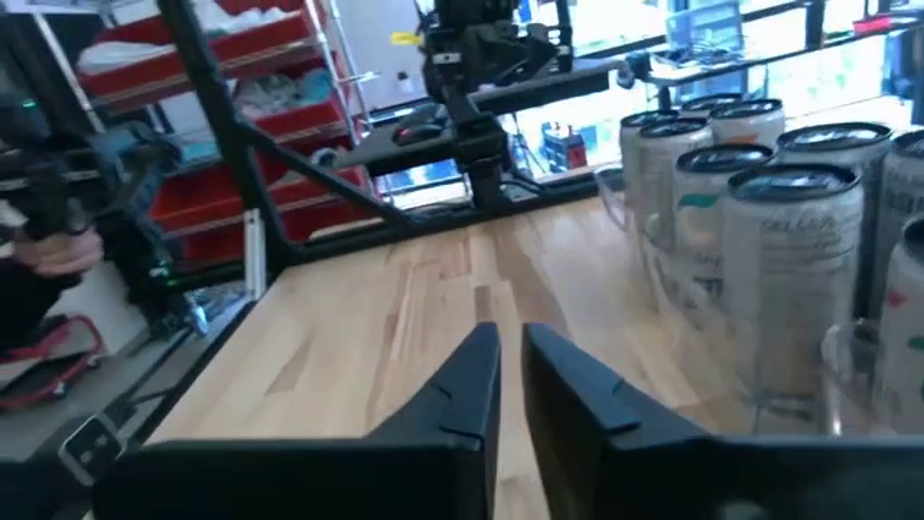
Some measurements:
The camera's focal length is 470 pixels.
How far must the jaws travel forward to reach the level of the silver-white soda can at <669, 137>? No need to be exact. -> About 27cm.
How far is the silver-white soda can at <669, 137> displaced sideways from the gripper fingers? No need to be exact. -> Right by 14cm.
